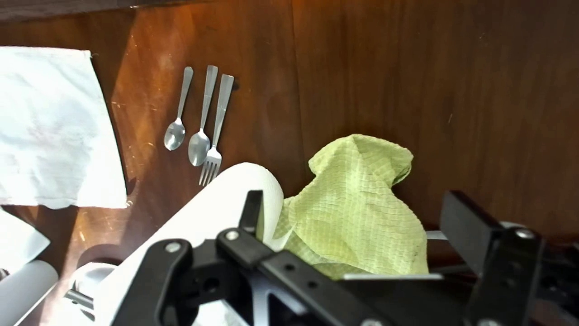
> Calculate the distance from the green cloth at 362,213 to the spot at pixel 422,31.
26.5 cm
